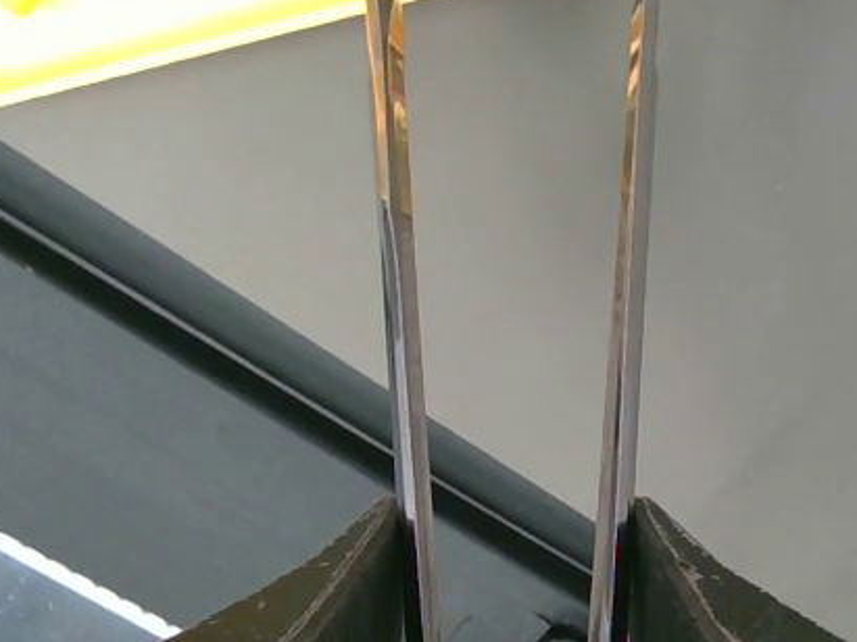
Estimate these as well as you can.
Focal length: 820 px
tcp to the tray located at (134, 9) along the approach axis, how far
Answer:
About 14.9 cm.
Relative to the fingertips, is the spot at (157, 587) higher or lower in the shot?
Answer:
In the shot, the spot at (157, 587) appears lower than the fingertips.
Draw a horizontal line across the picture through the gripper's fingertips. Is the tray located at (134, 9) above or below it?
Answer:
The tray located at (134, 9) appears above the gripper's fingertips in the picture.
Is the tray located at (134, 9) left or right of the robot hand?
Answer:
The answer is left.
